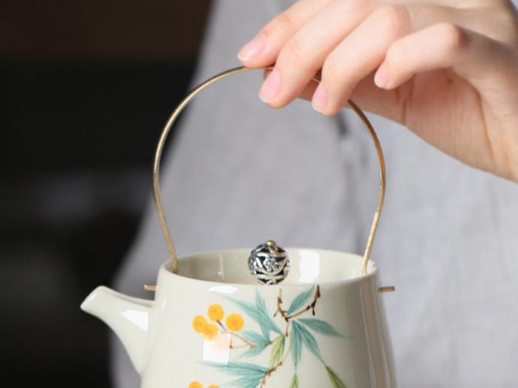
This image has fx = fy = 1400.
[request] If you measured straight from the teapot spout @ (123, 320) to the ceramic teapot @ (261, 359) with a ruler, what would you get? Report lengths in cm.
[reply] 7 cm
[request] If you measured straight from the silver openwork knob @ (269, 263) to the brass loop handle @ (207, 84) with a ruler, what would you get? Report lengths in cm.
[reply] 7 cm
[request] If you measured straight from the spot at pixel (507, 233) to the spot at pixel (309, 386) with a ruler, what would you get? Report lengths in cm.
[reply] 23 cm
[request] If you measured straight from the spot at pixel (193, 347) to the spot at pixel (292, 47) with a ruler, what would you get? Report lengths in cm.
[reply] 12 cm
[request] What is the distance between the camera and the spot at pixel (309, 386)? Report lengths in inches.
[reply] 20 in
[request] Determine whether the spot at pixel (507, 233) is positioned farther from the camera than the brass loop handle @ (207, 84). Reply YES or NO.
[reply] YES
